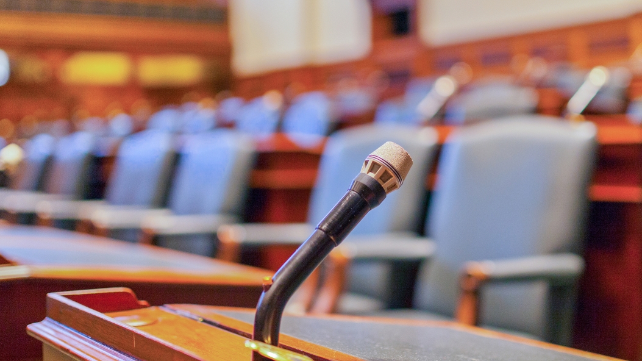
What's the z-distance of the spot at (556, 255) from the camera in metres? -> Approximately 3.06 m
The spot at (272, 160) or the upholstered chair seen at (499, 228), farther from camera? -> The spot at (272, 160)
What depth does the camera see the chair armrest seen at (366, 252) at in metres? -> Approximately 3.27 m
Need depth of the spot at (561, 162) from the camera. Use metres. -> Approximately 3.14 m
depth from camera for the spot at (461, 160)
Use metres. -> Approximately 3.43 m
